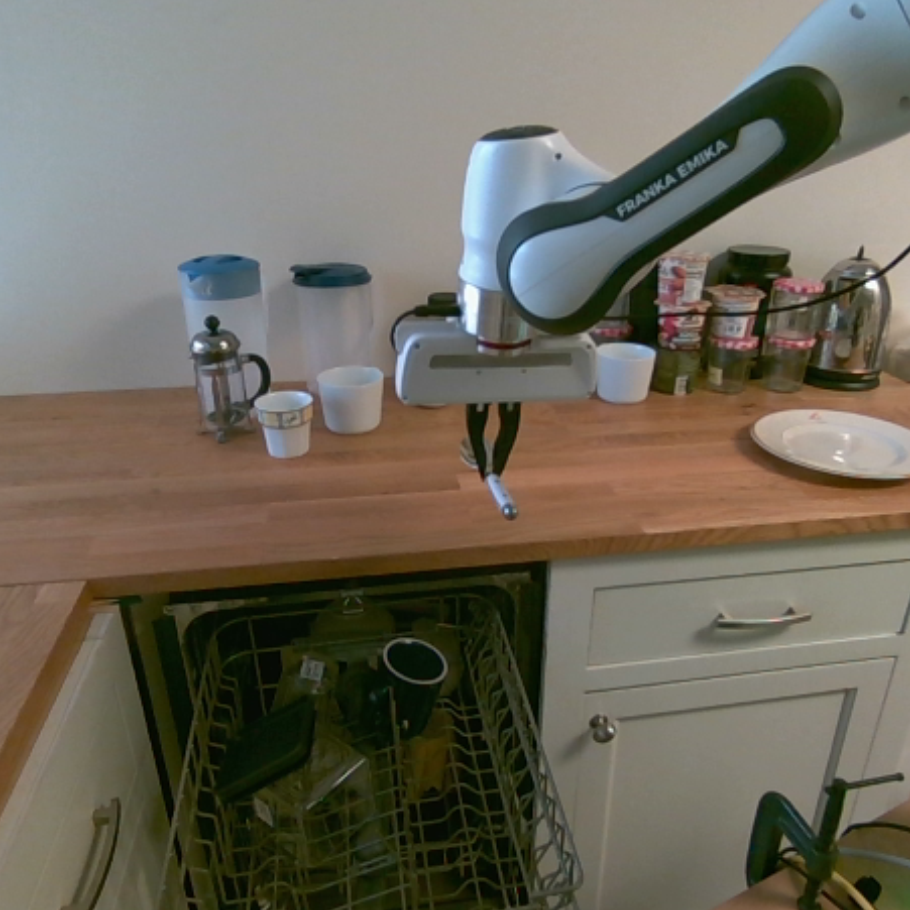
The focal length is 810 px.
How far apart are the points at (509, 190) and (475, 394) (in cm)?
20.3
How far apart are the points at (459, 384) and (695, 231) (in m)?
0.295
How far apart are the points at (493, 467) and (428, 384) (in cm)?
12.7
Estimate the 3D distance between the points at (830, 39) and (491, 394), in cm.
40.4
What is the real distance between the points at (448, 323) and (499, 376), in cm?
7.1
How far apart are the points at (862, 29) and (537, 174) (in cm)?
25.0
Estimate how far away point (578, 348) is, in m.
0.775
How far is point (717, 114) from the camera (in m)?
0.517
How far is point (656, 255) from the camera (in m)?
0.564
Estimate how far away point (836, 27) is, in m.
0.498
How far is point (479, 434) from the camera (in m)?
0.828
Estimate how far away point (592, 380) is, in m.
0.799
